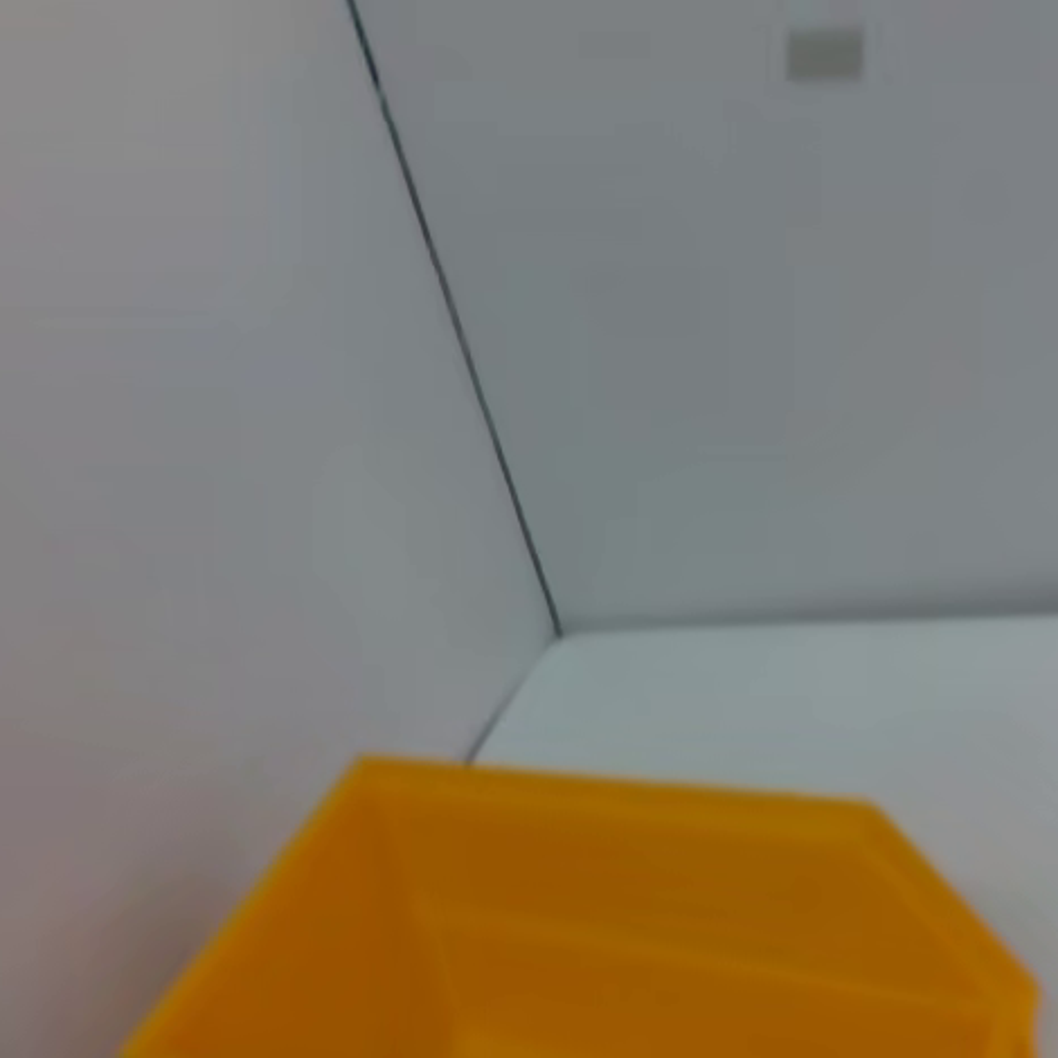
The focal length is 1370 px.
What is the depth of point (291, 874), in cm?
45.3
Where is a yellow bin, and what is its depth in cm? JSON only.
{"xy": [455, 910], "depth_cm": 48.7}
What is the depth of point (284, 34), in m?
0.596
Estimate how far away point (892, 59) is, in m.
0.546
